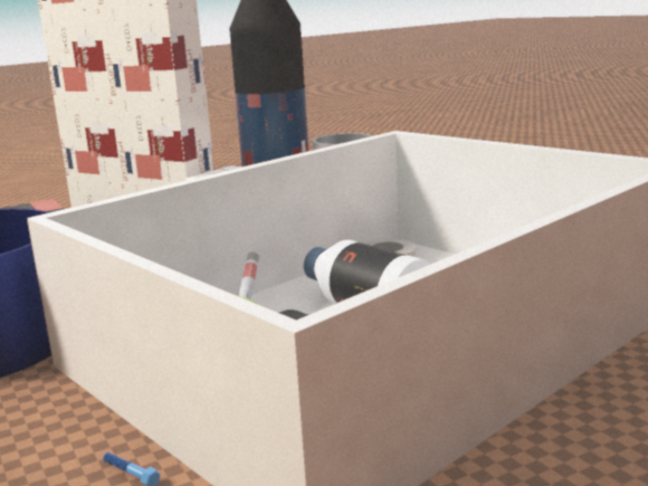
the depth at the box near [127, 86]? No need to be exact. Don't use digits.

eighty-four centimetres

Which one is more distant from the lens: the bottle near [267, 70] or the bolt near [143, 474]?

the bottle

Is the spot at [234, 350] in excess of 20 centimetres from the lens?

yep

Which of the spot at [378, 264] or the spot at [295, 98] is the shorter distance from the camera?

the spot at [378, 264]

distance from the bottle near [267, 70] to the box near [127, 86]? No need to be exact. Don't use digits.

sixteen centimetres

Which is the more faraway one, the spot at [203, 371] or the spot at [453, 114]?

the spot at [453, 114]

